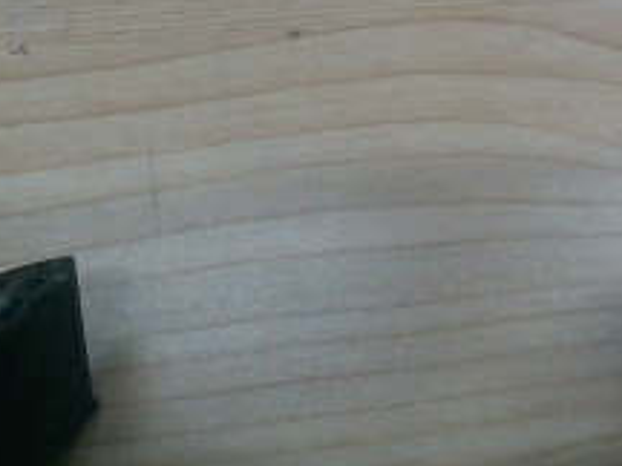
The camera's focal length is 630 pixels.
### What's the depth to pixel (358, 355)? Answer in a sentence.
Pixel (358, 355) sits 99 millimeters from the camera.

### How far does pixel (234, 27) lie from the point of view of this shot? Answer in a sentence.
The distance between the lens and pixel (234, 27) is 131 millimeters.

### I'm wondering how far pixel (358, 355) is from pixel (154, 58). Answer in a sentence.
The Euclidean distance from pixel (154, 58) to pixel (358, 355) measures 73 millimeters.

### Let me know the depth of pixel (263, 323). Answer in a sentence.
The depth of pixel (263, 323) is 102 millimeters.

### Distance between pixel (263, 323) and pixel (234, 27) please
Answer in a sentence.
The segment joining pixel (263, 323) and pixel (234, 27) has a length of 65 millimeters.

